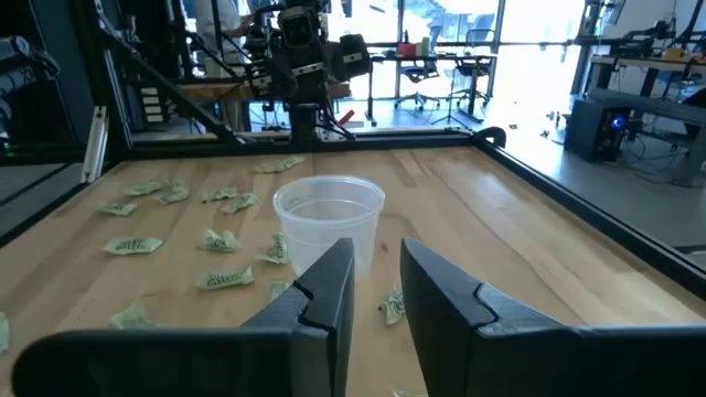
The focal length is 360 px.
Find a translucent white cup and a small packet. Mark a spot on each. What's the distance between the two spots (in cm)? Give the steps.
Translucent white cup: at (327, 205), depth ~ 39.3 cm
Small packet: at (124, 246), depth ~ 41.6 cm
Offset in the image plane ~ 24.3 cm
Depth offset = 41.6 - 39.3 = 2.3 cm
Straight-line distance = sqrt(offset in the image plane**2 + depth offset**2) = sqrt(24.3**2 + 2.3**2) = 24.4 cm
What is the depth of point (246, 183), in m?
0.591
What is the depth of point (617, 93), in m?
3.192
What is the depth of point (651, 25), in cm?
362.5
